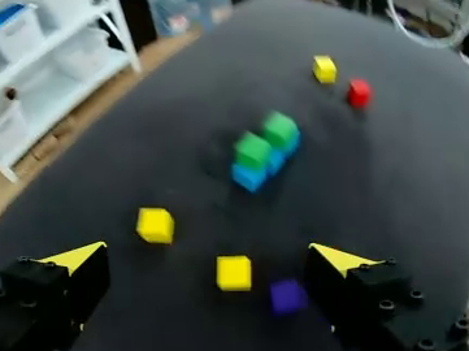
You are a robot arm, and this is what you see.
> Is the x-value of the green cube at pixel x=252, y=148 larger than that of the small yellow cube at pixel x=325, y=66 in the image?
no
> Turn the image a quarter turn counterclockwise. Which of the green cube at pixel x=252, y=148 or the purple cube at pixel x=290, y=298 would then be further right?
the purple cube
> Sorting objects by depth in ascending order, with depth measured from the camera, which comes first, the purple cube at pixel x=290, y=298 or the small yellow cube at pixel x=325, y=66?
the purple cube
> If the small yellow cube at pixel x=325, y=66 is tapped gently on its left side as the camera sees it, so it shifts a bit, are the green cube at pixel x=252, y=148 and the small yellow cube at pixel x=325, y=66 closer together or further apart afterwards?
further apart
